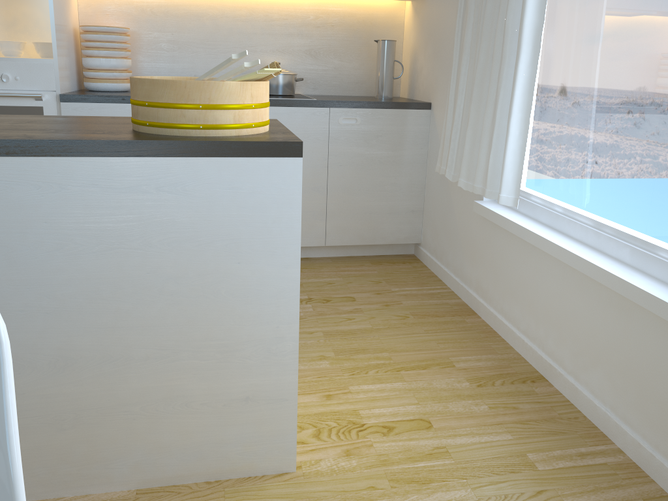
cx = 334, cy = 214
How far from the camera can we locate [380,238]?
3.49 metres

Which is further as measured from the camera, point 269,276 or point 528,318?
point 528,318

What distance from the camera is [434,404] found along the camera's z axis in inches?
79.4

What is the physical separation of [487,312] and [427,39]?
1.64 m

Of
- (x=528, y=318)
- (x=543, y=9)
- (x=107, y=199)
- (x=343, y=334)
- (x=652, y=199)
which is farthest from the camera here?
(x=343, y=334)

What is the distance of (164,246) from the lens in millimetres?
1420

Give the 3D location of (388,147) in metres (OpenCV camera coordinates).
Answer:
(0.32, -0.39, 3.36)

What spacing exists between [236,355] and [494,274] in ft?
4.85

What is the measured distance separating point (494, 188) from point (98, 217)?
5.28 ft

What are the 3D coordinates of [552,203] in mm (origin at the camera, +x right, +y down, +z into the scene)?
(872, -41, 2301)

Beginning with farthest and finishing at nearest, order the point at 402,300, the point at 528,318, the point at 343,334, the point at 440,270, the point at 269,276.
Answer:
the point at 440,270 → the point at 402,300 → the point at 343,334 → the point at 528,318 → the point at 269,276

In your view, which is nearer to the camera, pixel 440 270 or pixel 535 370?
pixel 535 370

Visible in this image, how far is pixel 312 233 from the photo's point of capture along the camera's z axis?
3.39 metres

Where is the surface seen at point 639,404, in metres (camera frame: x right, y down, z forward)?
(0.92, 0.57, 1.74)

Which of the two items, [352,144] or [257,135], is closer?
[257,135]

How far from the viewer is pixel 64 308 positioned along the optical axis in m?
1.41

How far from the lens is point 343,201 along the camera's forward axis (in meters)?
3.38

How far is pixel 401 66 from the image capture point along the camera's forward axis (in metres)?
3.85

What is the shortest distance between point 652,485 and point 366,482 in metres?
0.82

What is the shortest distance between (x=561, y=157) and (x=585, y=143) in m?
0.16

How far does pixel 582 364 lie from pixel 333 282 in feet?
4.69

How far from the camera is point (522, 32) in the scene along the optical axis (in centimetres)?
220

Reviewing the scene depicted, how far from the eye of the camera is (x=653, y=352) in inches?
66.2
